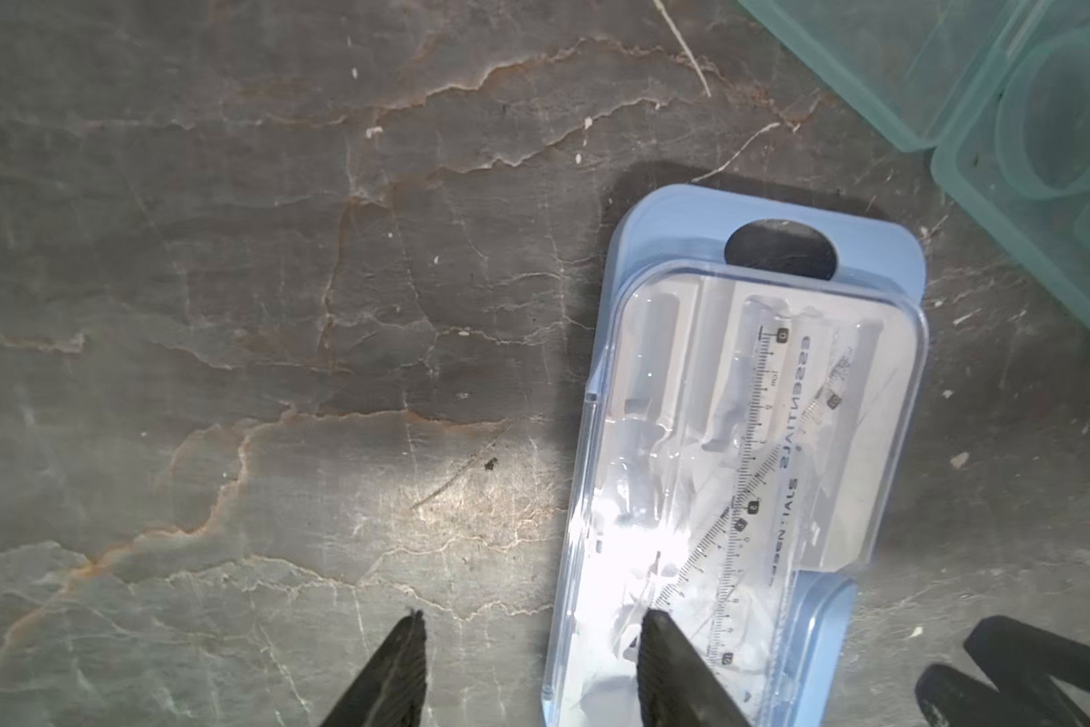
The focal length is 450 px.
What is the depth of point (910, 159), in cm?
15.3
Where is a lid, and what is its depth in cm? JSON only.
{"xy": [746, 410], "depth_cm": 13.9}
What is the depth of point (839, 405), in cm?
14.2
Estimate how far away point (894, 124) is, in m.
0.149
